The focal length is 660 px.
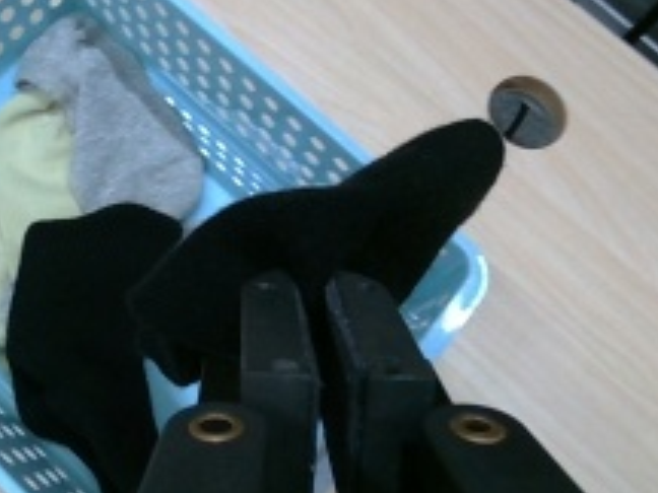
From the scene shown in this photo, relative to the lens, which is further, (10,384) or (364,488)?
(10,384)

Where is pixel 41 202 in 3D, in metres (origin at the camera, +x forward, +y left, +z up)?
(0.354, 0.160, 0.025)

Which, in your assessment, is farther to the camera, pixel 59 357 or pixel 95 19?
pixel 95 19

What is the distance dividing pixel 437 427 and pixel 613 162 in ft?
1.298

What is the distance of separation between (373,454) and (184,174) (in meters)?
0.311

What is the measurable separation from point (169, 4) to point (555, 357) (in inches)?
11.04

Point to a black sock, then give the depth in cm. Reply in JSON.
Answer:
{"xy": [324, 229], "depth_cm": 12.9}

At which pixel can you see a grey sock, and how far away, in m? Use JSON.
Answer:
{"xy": [108, 126], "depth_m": 0.363}

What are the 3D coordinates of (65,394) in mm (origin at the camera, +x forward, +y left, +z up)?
(302, 126, -71)

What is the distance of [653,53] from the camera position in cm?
123.7

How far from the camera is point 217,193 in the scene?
377 mm

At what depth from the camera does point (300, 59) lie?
1.360ft

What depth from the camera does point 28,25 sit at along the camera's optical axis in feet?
1.213

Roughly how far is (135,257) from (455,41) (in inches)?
9.69

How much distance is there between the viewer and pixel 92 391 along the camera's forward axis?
29.9 cm

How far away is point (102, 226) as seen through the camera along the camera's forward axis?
12.77 inches

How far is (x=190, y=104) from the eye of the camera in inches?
15.24

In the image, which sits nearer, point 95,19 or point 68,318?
point 68,318

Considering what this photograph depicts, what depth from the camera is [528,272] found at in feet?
1.307
